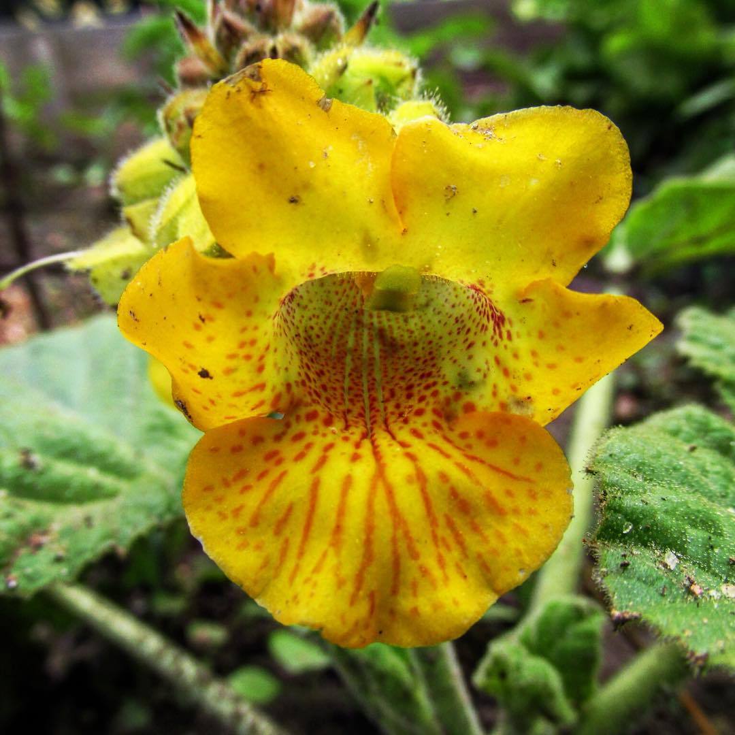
If I'm looking through this camera, how far away is the upper petal at (512,193)? In centimeters, please.
8.5 centimetres
4.2 centimetres wide hole, the upper petal at (512,193) pass or not
Reply YES or NO.
YES
